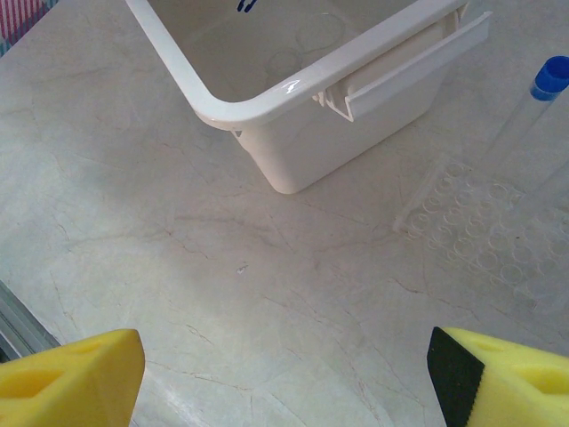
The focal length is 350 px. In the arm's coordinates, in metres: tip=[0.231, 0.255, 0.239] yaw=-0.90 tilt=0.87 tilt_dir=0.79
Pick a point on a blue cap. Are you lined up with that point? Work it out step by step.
Blue cap: pixel (551, 76)
Going straight down, the gripper lands at: (324, 357)
Gap right in the image ≈ 0.129 m
Gap up in the image ≈ 0.127 m
Image right, in the arm's axes = (cos(yaw), sin(yaw)) = (cos(-0.90), sin(-0.90)) = (0.622, -0.783)
Image up, in the arm's axes = (-sin(yaw), cos(yaw)) = (0.783, 0.622)
Move = gap right × image right + gap up × image up = 0.129 × (0.622, -0.783) + 0.127 × (0.783, 0.622) = (0.180, -0.022) m
New position = tip + move = (0.231, 0.255) + (0.180, -0.022) = (0.411, 0.233) m
Distance to move = √(0.180² + (-0.022)²) = 0.181 m
Lined up (within 0.02 m)? 0.181 ≥ 0.02, so no
